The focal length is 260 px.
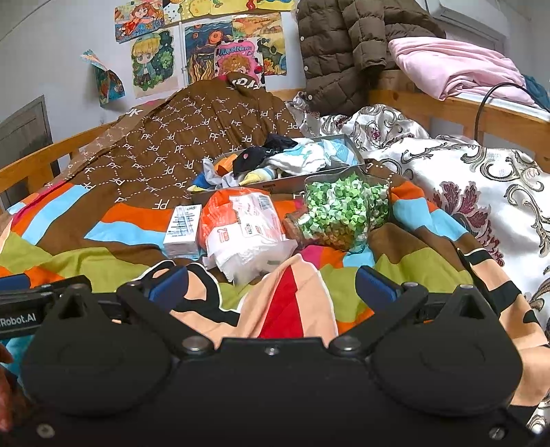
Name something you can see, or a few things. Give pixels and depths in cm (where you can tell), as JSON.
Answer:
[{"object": "grey tray", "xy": [275, 187], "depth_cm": 51.3}, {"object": "white floral cover", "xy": [481, 179], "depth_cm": 32.6}, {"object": "white carton", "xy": [182, 227], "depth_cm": 43.0}, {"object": "orange-and-white soft pack", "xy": [244, 230]}]

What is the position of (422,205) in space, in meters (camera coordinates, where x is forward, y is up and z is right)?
(0.356, 0.028, 0.224)

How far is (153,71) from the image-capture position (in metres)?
1.082

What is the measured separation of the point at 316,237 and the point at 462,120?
0.493 metres

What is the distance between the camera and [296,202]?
0.499 meters

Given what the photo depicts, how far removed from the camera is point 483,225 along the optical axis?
304 mm

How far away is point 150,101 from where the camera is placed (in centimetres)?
108.3

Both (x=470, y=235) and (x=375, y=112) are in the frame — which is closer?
(x=470, y=235)

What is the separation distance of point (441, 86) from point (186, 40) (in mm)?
1219

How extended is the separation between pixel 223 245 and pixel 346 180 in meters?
0.245

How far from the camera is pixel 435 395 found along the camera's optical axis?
0.126ft

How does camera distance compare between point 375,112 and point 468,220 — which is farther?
point 375,112

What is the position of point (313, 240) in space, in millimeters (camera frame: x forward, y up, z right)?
(409, -27, 55)

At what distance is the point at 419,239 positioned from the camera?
0.316 m

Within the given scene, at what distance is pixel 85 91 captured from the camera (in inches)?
40.94

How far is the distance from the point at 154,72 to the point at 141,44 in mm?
205

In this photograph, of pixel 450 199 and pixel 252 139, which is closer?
pixel 450 199

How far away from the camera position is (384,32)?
70.9 cm
